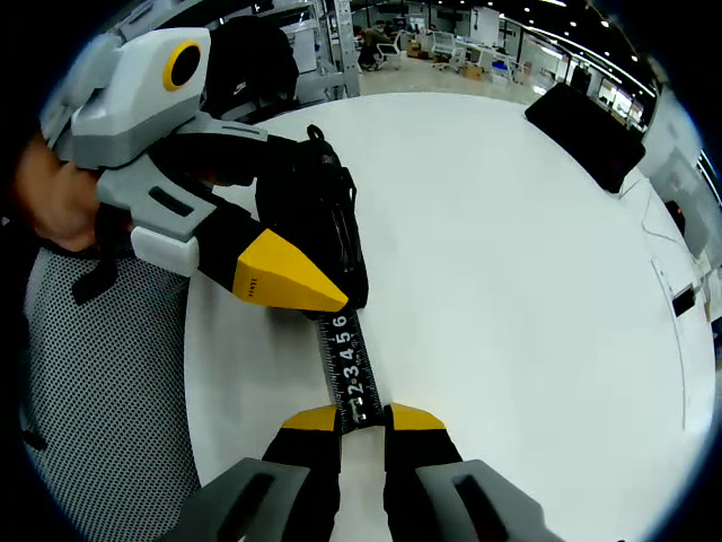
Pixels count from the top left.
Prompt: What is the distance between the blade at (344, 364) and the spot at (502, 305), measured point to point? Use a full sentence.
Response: The estimated distance from the spot at (502, 305) to the blade at (344, 364) is 11.5 centimetres.

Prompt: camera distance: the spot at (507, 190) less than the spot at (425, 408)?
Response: No.

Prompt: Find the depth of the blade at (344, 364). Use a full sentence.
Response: Seen from the camera, the blade at (344, 364) lies at a depth of 11.4 centimetres.

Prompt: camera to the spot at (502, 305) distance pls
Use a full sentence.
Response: The distance between the lens and the spot at (502, 305) is 14.7 centimetres.

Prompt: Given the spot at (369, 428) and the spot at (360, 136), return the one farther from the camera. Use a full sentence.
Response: Of the spot at (369, 428) and the spot at (360, 136), the one with the larger depth is the spot at (360, 136).

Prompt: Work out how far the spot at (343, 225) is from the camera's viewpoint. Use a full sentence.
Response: Along the camera's viewing axis, the spot at (343, 225) is 11.9 centimetres out.

